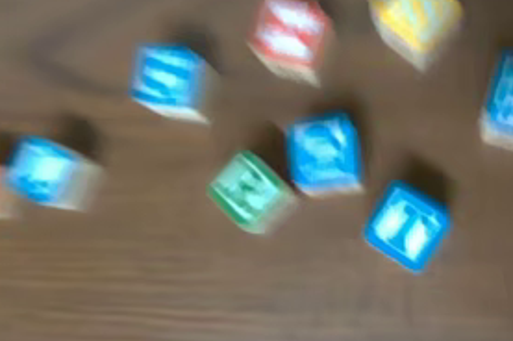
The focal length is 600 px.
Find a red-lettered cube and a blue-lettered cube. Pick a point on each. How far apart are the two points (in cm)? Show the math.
Red-lettered cube: at (295, 32), depth: about 30.4 cm
Blue-lettered cube: at (406, 228), depth: about 28.2 cm
Gap in the image plane: about 11.1 cm
Depth gap = 30.4 - 28.2 = 2.2 cm
Distance = sqrt(gap in the image plane^2 + depth gap^2) = sqrt(11.1^2 + 2.2^2) = 11.3 cm
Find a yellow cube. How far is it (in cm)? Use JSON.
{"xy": [415, 4], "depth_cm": 29.1}
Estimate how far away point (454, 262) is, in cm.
30.5
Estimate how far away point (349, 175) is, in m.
0.291
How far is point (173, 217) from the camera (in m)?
0.343
